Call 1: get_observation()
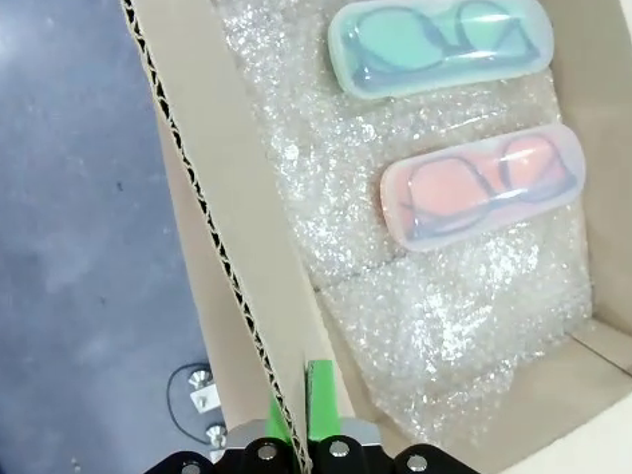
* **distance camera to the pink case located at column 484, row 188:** 355 mm
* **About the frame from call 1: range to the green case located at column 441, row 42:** 322 mm
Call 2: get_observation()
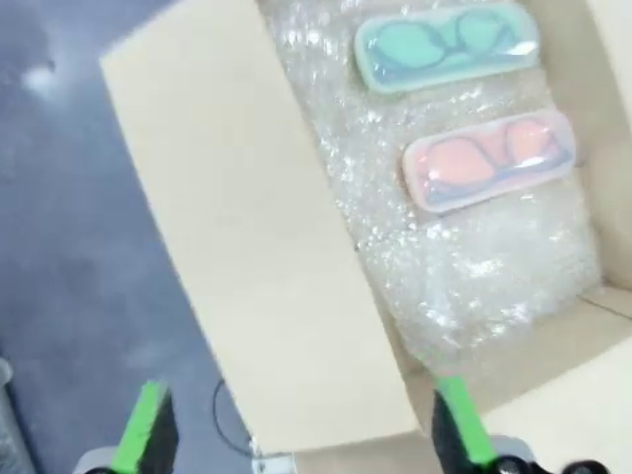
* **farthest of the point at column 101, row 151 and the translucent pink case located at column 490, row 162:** the point at column 101, row 151
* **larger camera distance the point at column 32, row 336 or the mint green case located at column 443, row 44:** the point at column 32, row 336
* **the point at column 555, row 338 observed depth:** 398 mm
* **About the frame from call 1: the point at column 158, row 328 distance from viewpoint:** 1212 mm
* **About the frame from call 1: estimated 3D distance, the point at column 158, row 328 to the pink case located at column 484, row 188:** 1050 mm
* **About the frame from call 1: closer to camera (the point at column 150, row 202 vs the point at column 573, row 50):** the point at column 573, row 50
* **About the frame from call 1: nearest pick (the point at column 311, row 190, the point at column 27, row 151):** the point at column 311, row 190
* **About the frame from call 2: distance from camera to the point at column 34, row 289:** 1236 mm
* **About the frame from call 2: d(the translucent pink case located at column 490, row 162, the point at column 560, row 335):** 169 mm
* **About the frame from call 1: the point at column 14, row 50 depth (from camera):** 1005 mm
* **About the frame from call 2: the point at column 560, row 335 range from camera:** 398 mm
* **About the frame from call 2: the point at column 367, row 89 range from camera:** 403 mm
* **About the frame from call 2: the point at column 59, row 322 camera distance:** 1252 mm
